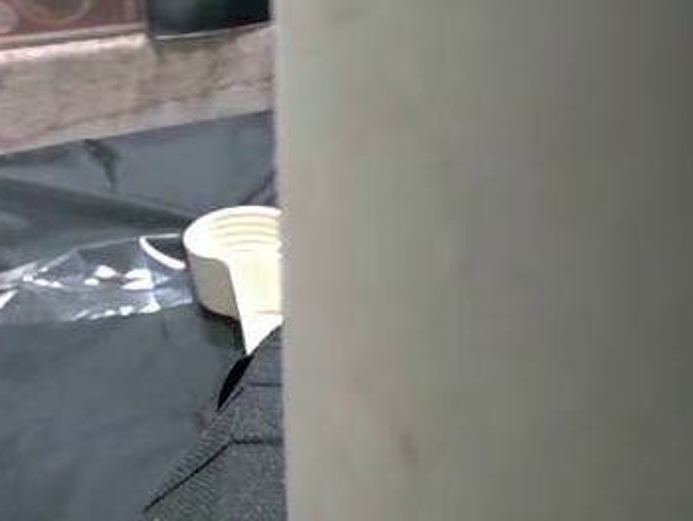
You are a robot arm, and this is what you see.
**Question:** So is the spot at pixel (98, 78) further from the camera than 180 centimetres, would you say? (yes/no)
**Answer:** no

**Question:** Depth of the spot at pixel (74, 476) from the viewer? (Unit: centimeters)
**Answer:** 30.4

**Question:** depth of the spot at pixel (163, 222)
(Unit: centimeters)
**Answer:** 48.2

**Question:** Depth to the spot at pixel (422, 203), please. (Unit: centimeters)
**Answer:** 5.1

